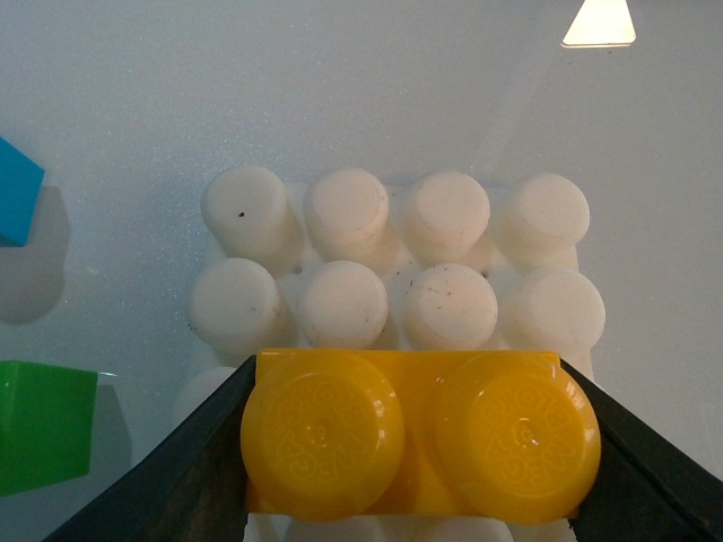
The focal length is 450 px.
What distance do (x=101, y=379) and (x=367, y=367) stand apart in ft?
0.371

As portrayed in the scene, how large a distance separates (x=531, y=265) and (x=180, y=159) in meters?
0.134

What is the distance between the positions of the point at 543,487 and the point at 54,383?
0.399 feet

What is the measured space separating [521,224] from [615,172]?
0.067 m

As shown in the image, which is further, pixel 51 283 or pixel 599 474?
pixel 51 283

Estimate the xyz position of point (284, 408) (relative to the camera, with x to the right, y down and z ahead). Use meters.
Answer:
(-0.012, 0.020, 0.070)

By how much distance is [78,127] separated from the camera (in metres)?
0.177

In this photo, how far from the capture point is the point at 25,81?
0.601 feet

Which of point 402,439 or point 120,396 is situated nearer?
point 402,439

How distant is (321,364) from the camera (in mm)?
73

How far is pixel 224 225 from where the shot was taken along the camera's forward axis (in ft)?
0.434

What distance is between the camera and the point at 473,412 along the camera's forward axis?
0.229 feet

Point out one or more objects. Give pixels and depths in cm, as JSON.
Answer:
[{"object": "blue brick", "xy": [17, 192], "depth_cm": 15.2}, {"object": "yellow block", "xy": [419, 435], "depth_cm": 8.0}, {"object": "green brick", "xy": [42, 422], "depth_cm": 11.4}]

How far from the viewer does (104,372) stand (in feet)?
0.480

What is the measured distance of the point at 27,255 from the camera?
159 millimetres

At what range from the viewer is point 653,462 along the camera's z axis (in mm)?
69

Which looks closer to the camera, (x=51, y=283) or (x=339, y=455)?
(x=339, y=455)

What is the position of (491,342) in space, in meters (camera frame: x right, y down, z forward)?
(0.039, 0.019, 0.132)
